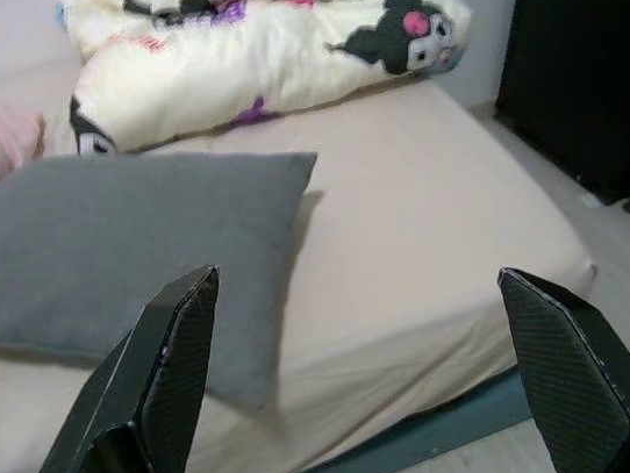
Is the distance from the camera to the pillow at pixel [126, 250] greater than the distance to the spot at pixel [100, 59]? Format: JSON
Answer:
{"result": false}
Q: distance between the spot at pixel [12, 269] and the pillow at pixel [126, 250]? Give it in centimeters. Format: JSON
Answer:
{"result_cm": 11.2}
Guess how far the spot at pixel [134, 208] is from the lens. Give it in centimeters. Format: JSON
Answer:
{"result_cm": 47.0}
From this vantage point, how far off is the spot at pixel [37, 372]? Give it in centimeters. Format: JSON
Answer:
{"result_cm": 48.6}
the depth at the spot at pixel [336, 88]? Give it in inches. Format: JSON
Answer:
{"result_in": 30.1}
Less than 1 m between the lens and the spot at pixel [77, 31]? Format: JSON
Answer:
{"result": true}
